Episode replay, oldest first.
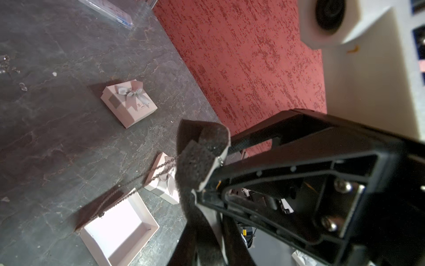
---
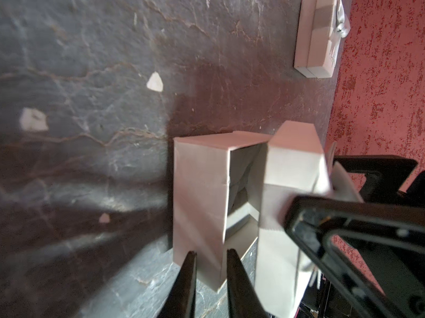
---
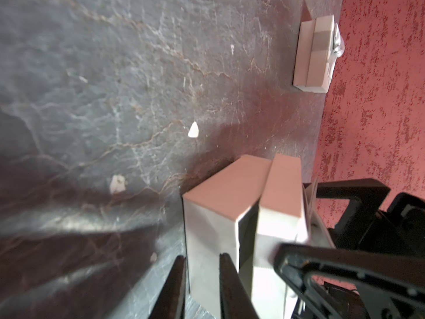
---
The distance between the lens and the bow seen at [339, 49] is two hundred fifty-seven millimetres.
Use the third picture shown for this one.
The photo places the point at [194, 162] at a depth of one hundred thirteen millimetres.
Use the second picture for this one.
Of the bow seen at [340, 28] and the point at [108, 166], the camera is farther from the bow seen at [340, 28].
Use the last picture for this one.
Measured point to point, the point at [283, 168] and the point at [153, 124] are eighty-nine millimetres apart.
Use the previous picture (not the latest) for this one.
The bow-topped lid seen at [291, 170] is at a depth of sixty-four millimetres.
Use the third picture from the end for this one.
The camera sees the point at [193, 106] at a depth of five hundred thirty-six millimetres.
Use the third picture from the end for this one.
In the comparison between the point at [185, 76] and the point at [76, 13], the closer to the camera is the point at [76, 13].
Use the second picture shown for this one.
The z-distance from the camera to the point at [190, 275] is seventy-six millimetres.
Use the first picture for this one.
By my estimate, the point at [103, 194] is two hundred twenty-nine millimetres from the camera.
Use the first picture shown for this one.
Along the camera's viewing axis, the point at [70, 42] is two hundred eighty-eight millimetres out.
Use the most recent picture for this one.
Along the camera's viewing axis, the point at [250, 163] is one hundred forty-six millimetres out.
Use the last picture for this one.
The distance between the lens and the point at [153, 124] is eighty-three millimetres.
